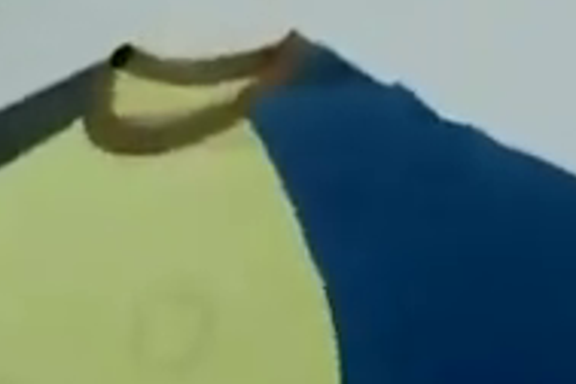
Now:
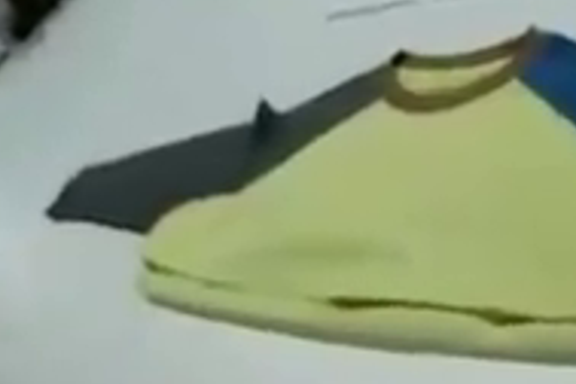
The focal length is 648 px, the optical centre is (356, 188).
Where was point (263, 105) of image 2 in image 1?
out of view
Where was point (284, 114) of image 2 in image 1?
out of view
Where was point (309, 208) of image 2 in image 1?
out of view
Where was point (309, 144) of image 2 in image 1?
out of view
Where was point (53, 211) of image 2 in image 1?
out of view
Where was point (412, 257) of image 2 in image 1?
out of view
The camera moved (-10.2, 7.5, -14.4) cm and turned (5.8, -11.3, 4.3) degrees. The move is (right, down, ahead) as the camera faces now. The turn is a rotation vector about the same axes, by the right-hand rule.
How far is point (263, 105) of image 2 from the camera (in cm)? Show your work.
Match in image 1: out of view, so can't triangulate
Depth by eye ≈ 56.4 cm
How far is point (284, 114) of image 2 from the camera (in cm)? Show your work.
Match in image 1: out of view, so can't triangulate
Depth by eye ≈ 57.2 cm
